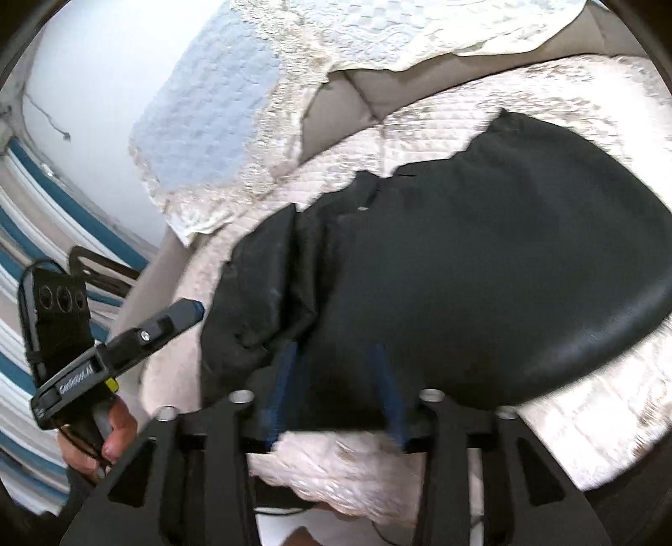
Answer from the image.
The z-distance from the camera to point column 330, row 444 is 16.5 centimeters.
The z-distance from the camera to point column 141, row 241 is 134.9 centimeters.
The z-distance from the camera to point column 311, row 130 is 49.5 centimeters.
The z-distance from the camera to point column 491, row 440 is 6.0 centimeters.
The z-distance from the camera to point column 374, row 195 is 29.2 centimeters.
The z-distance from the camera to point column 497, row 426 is 6.1 centimeters.
